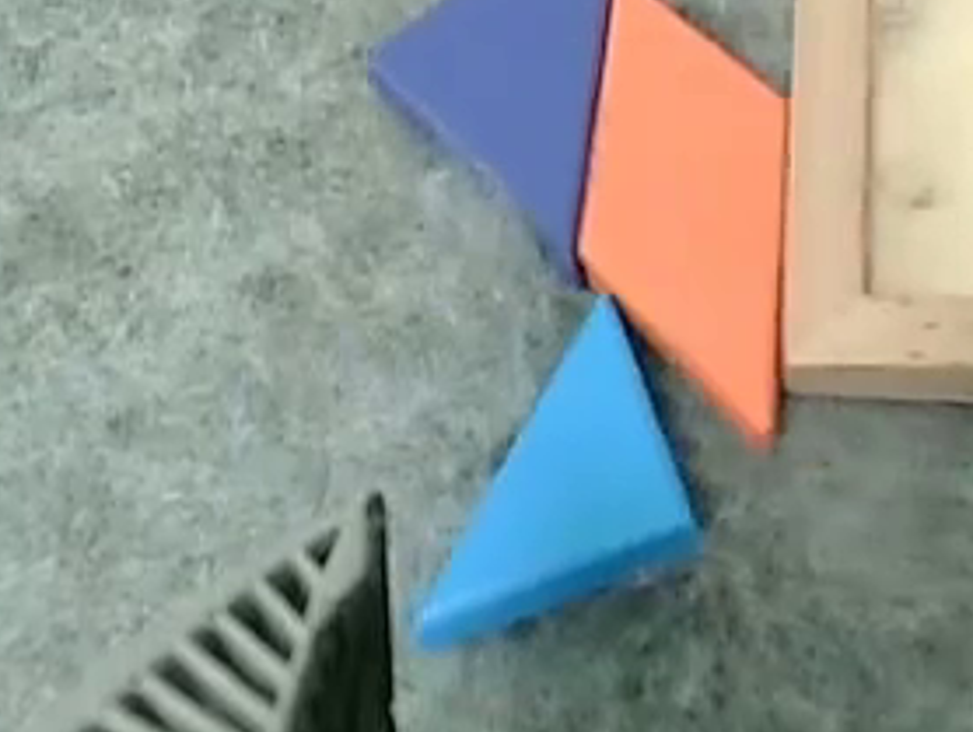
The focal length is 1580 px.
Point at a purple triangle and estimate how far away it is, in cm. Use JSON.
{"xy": [516, 71], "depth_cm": 21.6}
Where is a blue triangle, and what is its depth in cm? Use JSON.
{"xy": [568, 506], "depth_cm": 17.9}
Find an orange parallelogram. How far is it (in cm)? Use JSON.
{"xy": [694, 197], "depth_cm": 20.3}
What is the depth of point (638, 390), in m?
0.186
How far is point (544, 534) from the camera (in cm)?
17.8
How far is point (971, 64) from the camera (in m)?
0.210
